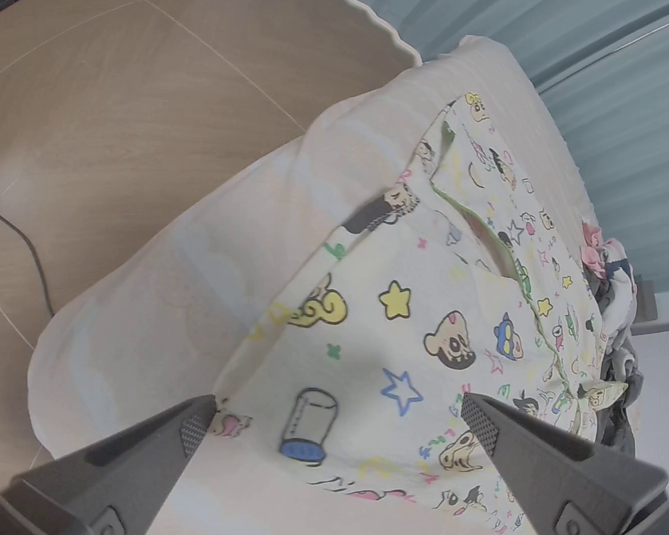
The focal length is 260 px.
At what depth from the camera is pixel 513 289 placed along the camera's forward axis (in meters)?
0.21

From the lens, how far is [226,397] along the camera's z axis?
96 mm

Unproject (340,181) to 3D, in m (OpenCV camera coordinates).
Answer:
(0.004, -0.053, 0.158)

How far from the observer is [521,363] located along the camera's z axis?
198 mm

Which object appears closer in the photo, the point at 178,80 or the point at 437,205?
the point at 437,205

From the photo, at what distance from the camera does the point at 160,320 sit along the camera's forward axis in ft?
0.33

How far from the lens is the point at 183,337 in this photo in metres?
0.10

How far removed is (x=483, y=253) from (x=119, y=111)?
745 mm

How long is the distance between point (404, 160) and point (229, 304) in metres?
0.16

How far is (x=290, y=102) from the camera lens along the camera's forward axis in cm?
68.6

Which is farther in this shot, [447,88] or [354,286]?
[447,88]

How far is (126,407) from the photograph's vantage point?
0.256ft

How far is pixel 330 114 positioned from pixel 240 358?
0.23 meters

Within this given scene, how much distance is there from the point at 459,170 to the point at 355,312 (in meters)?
0.18

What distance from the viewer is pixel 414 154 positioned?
0.640 feet

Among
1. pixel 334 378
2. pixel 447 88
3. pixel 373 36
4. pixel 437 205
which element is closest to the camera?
pixel 334 378

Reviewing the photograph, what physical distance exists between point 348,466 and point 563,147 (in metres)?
1.21

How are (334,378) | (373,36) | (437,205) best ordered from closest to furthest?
(334,378) < (437,205) < (373,36)

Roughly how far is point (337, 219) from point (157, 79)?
28.57 inches

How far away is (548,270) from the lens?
0.31 m

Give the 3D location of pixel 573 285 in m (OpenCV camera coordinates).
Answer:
(0.404, 0.029, 0.350)

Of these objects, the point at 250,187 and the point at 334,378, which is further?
the point at 250,187

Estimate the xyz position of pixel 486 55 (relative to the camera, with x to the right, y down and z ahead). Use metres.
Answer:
(0.392, -0.553, 0.511)
